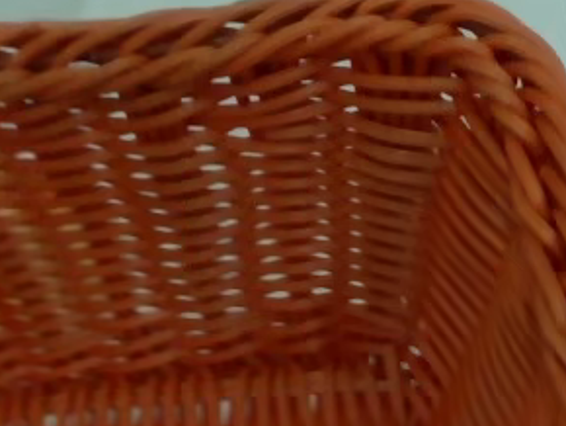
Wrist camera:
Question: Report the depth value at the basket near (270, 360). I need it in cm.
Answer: I'd say 37.5 centimetres.

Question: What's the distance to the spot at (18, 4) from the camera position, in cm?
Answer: 52.9 centimetres.

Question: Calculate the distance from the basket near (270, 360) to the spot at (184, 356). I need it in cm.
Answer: About 2.8 centimetres.

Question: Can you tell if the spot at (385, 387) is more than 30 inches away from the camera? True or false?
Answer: false

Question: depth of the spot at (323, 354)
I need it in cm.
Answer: Roughly 37.6 centimetres.

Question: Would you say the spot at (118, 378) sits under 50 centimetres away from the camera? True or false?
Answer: true

